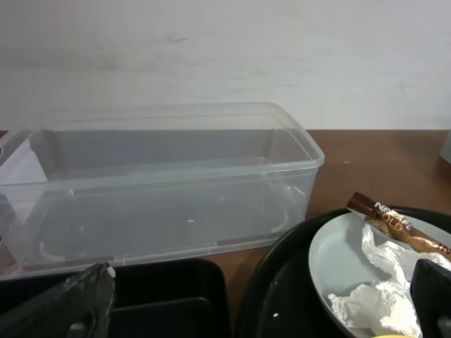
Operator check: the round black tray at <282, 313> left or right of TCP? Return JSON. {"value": "right"}
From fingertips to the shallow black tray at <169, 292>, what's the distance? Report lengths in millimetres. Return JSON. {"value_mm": 210}
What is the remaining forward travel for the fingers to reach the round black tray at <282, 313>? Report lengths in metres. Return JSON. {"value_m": 0.117}
